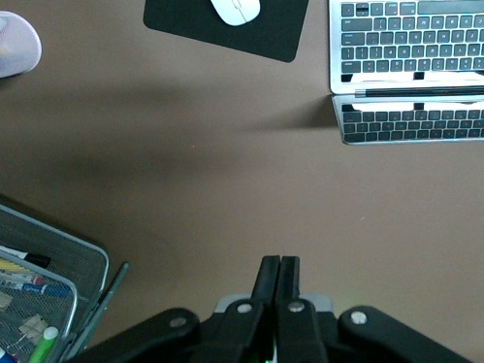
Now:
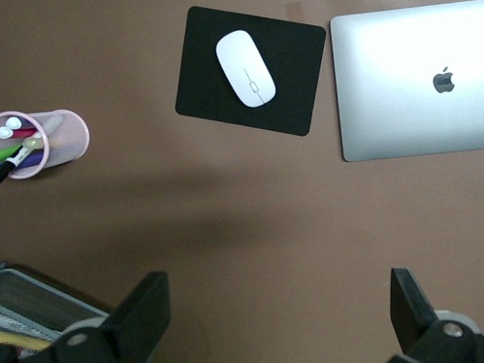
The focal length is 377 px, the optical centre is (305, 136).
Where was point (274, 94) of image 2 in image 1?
[258, 12]
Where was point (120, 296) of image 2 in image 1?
[86, 220]
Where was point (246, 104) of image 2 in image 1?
[226, 21]
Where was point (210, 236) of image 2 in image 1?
[183, 164]
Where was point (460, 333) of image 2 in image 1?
on the gripper
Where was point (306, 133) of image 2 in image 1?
[291, 59]
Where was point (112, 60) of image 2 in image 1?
out of view
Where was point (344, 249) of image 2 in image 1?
[323, 184]
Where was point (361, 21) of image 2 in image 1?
out of view
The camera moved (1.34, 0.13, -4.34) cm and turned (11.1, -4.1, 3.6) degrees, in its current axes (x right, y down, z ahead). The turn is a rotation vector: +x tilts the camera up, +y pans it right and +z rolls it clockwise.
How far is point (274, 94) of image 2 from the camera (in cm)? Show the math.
In image 1: (258, 12)
Lens distortion: small
Corrected for the turn = (258, 12) rotated by (-11.1, 4.1, -3.6) degrees = (282, 92)
Parallax in x = 282 - 274 = 8 px, too small to triangulate
Estimated depth: about 54.5 cm
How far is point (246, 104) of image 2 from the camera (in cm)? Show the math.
In image 1: (226, 21)
Lens distortion: small
Corrected for the turn = (226, 21) rotated by (-11.1, 4.1, -3.6) degrees = (252, 102)
Parallax in x = 252 - 246 = 6 px, too small to triangulate
Estimated depth: about 54.7 cm
